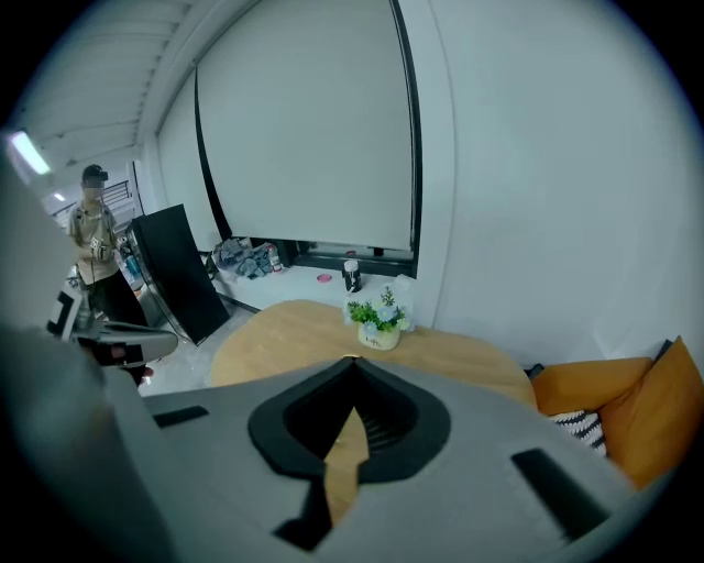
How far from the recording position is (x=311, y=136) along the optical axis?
24.16 inches

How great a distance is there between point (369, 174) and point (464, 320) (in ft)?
2.31

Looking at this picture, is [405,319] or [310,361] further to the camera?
[310,361]

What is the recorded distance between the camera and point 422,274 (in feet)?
1.87

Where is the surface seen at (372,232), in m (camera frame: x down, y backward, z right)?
(-0.204, -0.723, 0.080)

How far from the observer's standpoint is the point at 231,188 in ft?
3.53

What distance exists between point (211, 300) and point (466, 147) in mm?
1799

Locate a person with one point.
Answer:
(92, 236)

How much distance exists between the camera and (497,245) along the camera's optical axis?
0.42 m

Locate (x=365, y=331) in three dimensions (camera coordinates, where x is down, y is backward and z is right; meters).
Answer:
(0.134, -0.403, 0.028)

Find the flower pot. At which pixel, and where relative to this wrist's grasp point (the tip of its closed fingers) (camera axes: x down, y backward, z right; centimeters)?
(378, 323), offset (5.9, -29.1, 6.7)

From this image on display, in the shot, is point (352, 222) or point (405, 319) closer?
point (405, 319)

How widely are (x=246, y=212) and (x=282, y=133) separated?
0.69 meters

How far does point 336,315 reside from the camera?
62.9cm

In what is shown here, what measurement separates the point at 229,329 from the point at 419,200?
163.0 centimetres

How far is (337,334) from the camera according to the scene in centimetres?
54.2

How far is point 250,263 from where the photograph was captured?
43.76 inches

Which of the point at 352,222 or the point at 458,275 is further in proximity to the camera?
the point at 352,222

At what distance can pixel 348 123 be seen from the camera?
527mm
